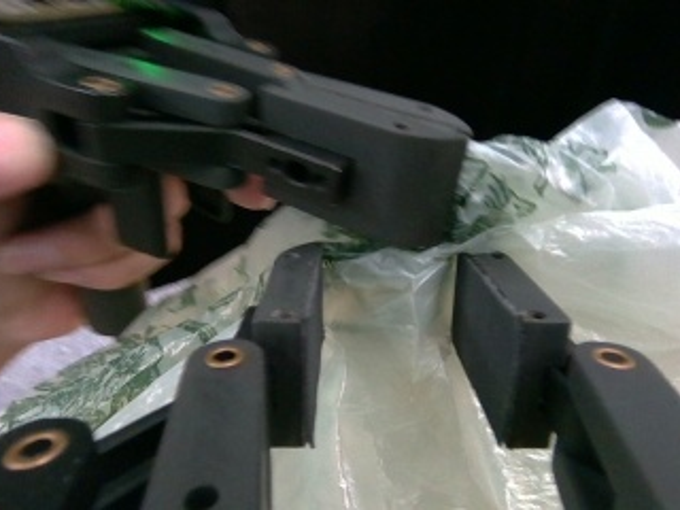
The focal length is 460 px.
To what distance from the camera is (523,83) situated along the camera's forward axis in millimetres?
1381

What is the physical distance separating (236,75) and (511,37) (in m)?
1.399

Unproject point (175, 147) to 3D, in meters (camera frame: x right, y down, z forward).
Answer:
(-0.038, -0.025, 0.107)

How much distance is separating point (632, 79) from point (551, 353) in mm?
1578

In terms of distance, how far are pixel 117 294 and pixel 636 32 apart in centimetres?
155.1

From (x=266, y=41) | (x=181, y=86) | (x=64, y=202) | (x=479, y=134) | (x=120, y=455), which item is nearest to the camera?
(x=120, y=455)

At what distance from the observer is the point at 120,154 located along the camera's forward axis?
10.5cm

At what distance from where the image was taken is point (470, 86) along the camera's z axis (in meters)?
1.339

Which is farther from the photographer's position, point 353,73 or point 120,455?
point 353,73

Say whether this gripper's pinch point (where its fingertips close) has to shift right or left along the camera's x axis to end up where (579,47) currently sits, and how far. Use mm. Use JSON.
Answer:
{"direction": "right", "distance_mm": 701}

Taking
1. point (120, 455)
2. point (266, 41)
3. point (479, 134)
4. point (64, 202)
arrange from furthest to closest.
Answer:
point (479, 134) > point (266, 41) > point (64, 202) > point (120, 455)

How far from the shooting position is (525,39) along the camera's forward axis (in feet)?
4.261

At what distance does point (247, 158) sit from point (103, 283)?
77 mm

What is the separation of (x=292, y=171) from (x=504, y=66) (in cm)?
142.1

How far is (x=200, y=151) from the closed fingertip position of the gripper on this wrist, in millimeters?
55

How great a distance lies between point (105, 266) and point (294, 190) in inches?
2.99

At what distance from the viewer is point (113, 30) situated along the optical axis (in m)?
0.122

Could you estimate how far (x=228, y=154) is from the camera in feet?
0.361

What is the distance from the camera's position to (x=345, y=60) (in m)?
1.194

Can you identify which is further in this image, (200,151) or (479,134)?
(479,134)

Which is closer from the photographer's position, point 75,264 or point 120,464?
point 120,464

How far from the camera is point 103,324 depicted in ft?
0.561

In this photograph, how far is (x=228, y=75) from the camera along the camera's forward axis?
0.116 m

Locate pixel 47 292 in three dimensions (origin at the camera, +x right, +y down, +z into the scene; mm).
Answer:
(-101, 13, 160)

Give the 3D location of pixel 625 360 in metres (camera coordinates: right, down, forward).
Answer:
(0.042, 0.015, 0.066)

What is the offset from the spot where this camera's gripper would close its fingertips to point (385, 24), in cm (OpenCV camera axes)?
(10.6, -59.7, 105.9)

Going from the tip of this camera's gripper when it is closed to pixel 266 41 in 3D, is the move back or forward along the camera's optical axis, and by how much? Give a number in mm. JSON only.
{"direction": "forward", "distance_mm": 1003}
